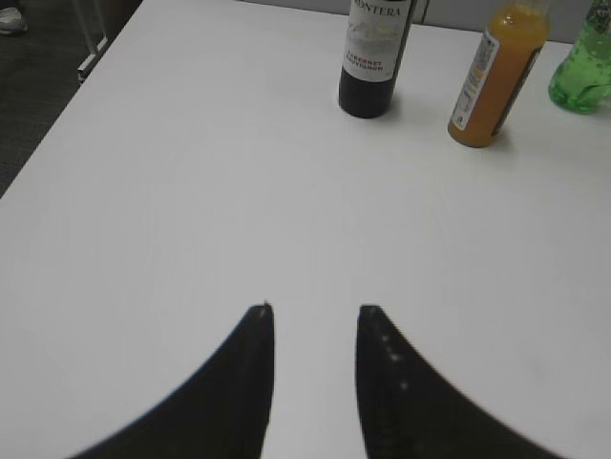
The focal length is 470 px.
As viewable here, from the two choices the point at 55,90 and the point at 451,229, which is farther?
the point at 55,90

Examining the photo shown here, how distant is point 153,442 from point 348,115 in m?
0.505

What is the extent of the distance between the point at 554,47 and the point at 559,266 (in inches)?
14.94

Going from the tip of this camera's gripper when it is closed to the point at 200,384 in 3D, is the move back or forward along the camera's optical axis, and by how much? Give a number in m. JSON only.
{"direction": "back", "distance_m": 0.039}

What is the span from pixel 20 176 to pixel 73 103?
0.117 metres

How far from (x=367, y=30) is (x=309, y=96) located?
126mm

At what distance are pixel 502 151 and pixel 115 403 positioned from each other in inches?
17.30

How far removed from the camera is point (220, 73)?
0.587 metres

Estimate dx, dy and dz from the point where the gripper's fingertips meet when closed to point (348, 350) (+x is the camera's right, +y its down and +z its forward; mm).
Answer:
(29, 71, 240)

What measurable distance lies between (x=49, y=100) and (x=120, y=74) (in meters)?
1.396

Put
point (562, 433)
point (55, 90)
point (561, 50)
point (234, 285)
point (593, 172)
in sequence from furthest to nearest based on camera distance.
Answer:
point (55, 90) → point (561, 50) → point (593, 172) → point (234, 285) → point (562, 433)

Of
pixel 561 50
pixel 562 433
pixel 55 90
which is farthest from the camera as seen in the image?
pixel 55 90

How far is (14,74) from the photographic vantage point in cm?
184.3

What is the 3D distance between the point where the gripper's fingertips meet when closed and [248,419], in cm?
3.9

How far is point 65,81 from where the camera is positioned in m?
1.822

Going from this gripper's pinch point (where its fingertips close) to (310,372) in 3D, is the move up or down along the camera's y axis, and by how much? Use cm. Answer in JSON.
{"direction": "down", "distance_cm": 8.4}

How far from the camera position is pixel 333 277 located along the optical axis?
402 millimetres

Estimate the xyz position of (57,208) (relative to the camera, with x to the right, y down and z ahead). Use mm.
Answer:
(-233, -7, 439)

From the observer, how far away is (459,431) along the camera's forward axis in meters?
0.067

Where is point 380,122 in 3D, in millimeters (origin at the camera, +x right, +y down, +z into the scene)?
(83, -106, 536)

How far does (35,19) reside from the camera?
6.903 ft

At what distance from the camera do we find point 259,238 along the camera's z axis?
425 mm

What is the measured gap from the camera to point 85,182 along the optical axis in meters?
0.462

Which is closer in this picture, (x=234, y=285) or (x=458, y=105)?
(x=234, y=285)

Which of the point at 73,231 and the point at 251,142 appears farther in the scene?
the point at 251,142

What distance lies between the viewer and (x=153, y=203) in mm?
447

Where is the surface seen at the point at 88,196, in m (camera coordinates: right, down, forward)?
(-0.210, -0.019, 0.450)
